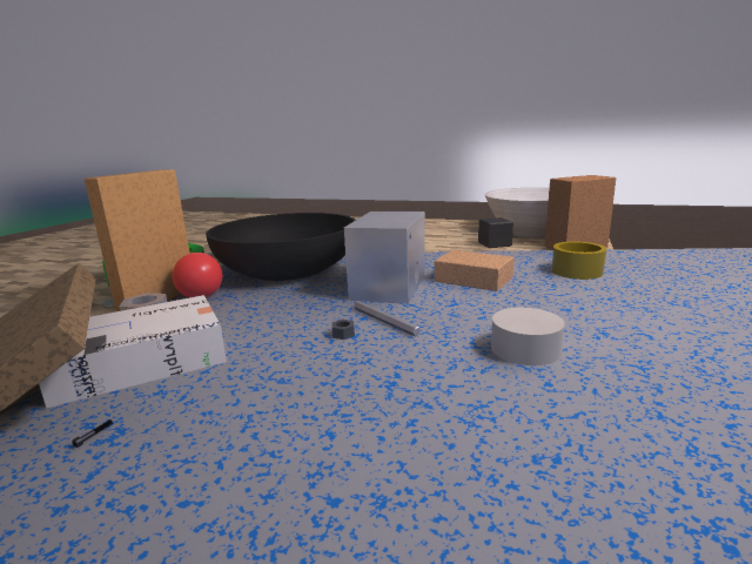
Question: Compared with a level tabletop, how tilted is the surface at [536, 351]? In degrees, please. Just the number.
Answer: 90

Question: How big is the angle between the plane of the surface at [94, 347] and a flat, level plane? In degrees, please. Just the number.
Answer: 2

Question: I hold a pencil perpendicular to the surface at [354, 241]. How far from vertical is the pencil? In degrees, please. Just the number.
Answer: 90

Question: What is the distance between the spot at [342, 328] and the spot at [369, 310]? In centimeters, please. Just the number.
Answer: 4.4

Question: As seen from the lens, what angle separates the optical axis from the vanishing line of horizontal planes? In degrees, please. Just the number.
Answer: 18

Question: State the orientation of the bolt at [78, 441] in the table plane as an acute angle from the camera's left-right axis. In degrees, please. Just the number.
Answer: 65

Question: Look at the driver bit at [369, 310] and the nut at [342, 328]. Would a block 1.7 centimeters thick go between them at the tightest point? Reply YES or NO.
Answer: YES

